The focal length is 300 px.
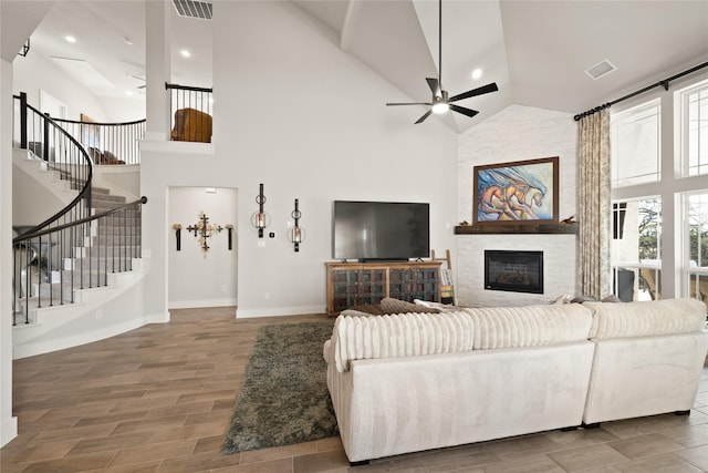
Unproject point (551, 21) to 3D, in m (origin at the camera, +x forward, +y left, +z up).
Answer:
(3.88, -2.54, 2.76)

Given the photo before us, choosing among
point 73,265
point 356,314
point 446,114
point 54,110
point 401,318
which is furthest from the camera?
point 54,110

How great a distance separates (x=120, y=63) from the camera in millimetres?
7570

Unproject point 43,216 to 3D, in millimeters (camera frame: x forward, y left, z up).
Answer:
(4973, 5106, 328)

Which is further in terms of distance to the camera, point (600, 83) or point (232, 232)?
point (232, 232)

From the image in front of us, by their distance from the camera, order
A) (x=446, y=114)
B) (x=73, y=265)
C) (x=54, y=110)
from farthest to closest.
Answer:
(x=54, y=110) → (x=446, y=114) → (x=73, y=265)

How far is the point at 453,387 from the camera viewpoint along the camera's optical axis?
5.91 ft

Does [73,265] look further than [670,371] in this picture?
Yes

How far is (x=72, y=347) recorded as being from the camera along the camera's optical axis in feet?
12.5

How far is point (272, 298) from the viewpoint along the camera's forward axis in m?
5.36

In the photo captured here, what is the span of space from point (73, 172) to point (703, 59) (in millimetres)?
9675

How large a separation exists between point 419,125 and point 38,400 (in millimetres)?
6426

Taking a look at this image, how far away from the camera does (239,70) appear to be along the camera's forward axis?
5289mm

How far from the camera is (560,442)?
79.2 inches

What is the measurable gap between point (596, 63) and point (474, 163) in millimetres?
2327

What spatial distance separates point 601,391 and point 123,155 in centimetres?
1039

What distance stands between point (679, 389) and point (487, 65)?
15.3 ft

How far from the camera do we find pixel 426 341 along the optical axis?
1809mm

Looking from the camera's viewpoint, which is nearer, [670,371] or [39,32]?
[670,371]

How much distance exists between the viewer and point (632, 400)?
2164 mm

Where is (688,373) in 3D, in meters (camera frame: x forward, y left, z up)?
(2.24, -2.48, -1.02)

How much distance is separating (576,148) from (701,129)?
1597 mm

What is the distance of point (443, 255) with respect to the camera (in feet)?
20.3
